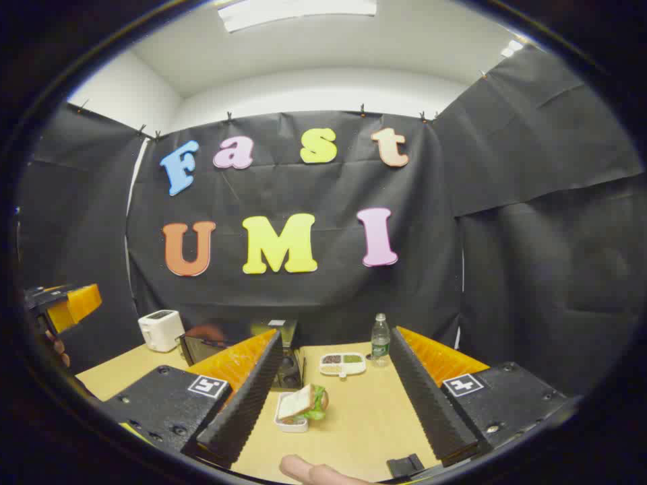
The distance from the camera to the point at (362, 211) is 1.01 m.
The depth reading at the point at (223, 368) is 0.08 m.
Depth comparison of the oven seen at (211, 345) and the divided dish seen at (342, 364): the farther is the divided dish.
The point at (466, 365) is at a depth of 0.07 m.
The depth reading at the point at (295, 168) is 1.04 m.
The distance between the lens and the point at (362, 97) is 1.12 m.
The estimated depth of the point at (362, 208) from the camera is 1.03 m.
